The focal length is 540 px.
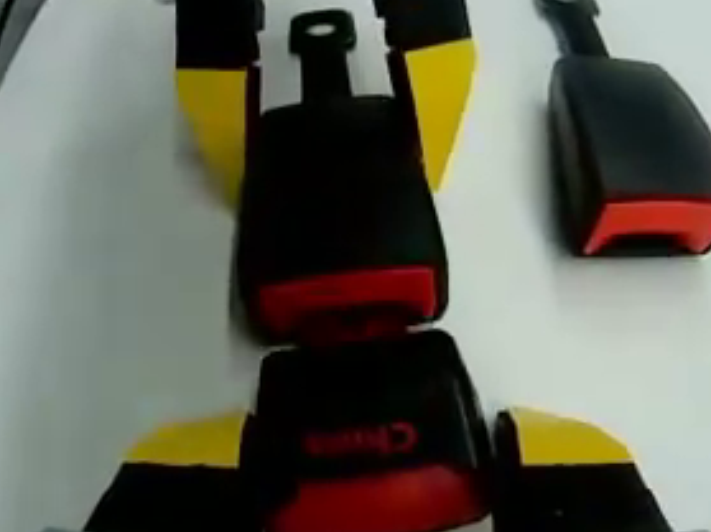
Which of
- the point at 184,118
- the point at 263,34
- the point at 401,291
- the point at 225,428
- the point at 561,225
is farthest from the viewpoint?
the point at 263,34

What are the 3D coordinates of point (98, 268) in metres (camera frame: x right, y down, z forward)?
(-0.084, 0.003, 0.163)

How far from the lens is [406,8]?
0.451 ft

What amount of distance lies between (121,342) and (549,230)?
13.3cm

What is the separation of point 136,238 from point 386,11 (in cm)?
10.7

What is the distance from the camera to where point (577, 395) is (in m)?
0.13

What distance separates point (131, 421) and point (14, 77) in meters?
0.20

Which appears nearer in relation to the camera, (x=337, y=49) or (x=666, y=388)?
(x=666, y=388)

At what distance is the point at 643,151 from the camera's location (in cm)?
13.6

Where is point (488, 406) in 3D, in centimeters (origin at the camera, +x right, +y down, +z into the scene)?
(3.4, 3.7, 13.3)

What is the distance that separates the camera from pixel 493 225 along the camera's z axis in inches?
6.34

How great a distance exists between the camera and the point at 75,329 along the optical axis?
0.497ft

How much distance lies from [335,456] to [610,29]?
0.22 m

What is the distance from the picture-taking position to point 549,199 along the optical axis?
0.538ft

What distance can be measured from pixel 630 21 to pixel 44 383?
0.918 ft

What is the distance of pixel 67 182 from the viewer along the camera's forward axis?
0.603 ft

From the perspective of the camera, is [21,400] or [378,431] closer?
[378,431]

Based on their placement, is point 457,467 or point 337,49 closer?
point 457,467

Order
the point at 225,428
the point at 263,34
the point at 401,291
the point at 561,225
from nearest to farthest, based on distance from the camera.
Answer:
the point at 225,428, the point at 401,291, the point at 561,225, the point at 263,34

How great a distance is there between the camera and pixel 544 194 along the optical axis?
0.17 meters

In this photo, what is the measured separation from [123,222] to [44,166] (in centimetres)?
5.5

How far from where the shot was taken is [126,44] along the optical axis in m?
0.23

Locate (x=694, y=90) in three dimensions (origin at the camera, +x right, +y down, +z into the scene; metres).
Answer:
(0.144, -0.069, 0.186)
